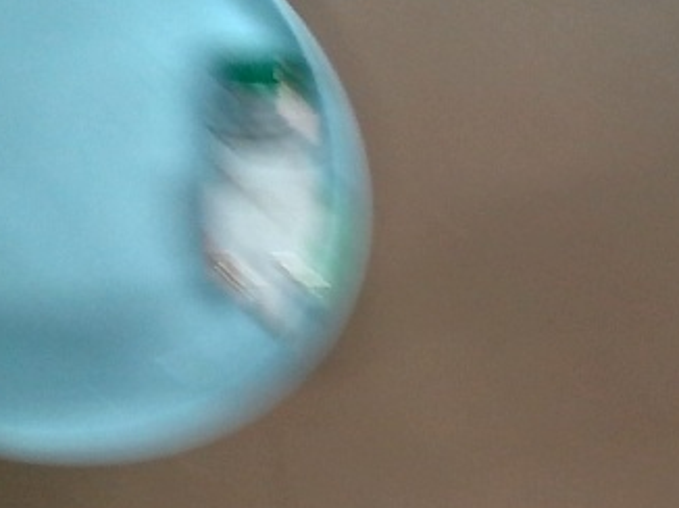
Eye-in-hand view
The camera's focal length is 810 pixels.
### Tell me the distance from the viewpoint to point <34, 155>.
256mm.

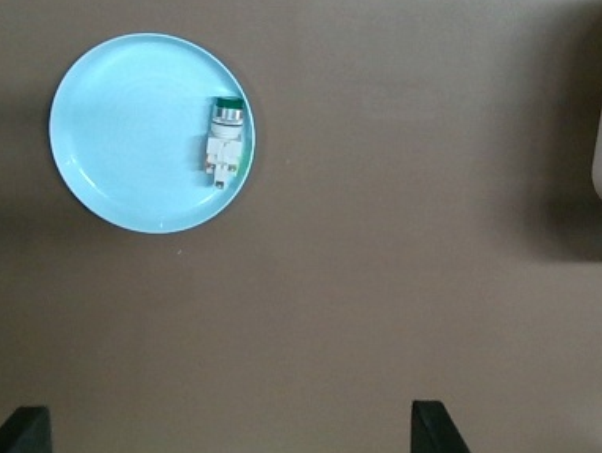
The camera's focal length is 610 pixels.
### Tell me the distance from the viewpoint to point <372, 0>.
531mm.

